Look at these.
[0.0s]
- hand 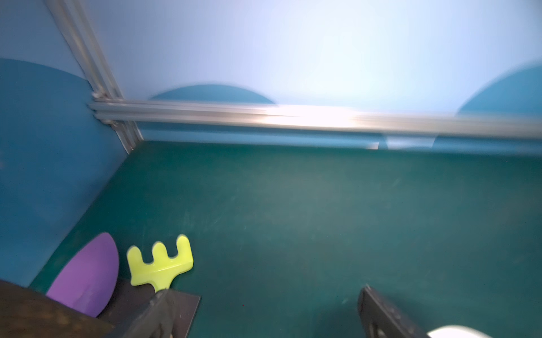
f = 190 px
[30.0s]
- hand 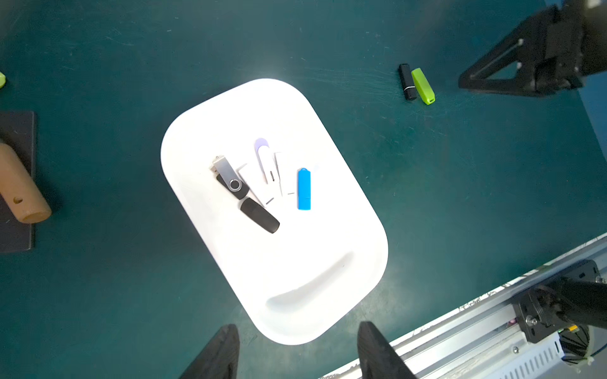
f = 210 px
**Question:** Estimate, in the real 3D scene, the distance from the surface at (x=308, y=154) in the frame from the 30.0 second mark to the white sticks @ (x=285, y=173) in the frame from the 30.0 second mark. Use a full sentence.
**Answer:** The distance from the surface at (x=308, y=154) in the frame from the 30.0 second mark to the white sticks @ (x=285, y=173) in the frame from the 30.0 second mark is 4.0 cm.

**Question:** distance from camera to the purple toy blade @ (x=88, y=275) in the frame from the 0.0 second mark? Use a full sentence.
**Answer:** The image puts the purple toy blade @ (x=88, y=275) in the frame from the 0.0 second mark at a depth of 22.9 cm.

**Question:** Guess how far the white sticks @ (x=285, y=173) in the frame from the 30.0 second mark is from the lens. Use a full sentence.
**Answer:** The distance from the camera to the white sticks @ (x=285, y=173) in the frame from the 30.0 second mark comes out to 28.1 cm.

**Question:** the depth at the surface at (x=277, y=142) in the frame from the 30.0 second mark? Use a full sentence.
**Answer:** The surface at (x=277, y=142) in the frame from the 30.0 second mark sits 28.4 cm from the camera.

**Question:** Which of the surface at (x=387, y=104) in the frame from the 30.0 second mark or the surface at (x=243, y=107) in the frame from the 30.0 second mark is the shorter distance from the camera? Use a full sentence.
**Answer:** The nearer to the camera, of the surface at (x=387, y=104) in the frame from the 30.0 second mark and the surface at (x=243, y=107) in the frame from the 30.0 second mark, is the surface at (x=243, y=107) in the frame from the 30.0 second mark.

